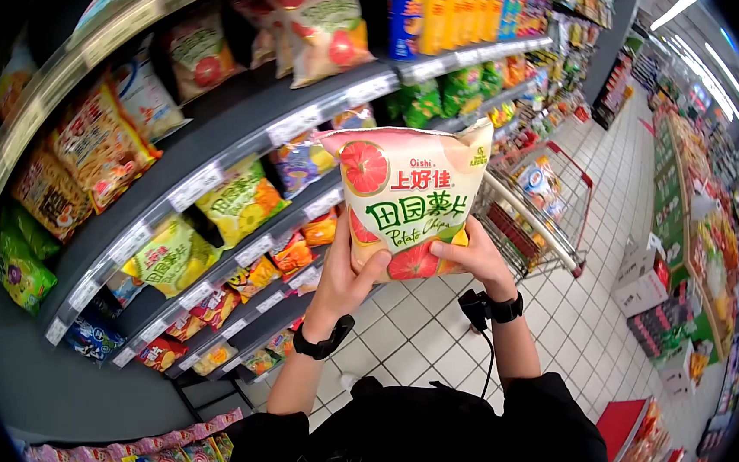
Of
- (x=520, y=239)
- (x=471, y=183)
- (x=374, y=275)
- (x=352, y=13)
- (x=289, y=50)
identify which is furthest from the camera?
(x=520, y=239)

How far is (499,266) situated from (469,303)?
0.078 m

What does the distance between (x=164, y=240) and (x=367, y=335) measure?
4.217 feet

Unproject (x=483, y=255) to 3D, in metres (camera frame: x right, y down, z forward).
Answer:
(0.140, 0.030, 0.308)

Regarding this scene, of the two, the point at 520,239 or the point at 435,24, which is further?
the point at 520,239

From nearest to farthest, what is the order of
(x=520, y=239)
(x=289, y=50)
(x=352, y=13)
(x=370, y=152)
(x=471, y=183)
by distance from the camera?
(x=370, y=152), (x=471, y=183), (x=352, y=13), (x=289, y=50), (x=520, y=239)

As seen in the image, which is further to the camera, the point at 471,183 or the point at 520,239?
the point at 520,239

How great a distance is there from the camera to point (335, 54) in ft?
1.278

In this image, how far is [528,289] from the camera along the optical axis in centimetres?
156.0

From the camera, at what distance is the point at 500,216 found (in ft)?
3.348

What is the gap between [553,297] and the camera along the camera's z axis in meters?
1.550

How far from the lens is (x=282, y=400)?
1.108 feet

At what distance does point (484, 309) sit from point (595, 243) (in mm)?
2371

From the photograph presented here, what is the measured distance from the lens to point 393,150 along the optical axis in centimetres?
23.6

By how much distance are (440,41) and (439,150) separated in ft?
1.427

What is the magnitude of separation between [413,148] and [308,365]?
12.34 inches

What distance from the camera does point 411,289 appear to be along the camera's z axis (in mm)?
1594

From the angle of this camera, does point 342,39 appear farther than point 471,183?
Yes

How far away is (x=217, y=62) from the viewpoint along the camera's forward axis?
1.359 feet

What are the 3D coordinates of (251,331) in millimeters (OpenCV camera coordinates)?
(-454, 383, 905)

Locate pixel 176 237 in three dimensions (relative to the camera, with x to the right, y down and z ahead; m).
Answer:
(-0.332, 0.010, 0.375)

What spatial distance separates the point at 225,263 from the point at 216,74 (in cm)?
42.1

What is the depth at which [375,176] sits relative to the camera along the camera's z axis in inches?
9.49
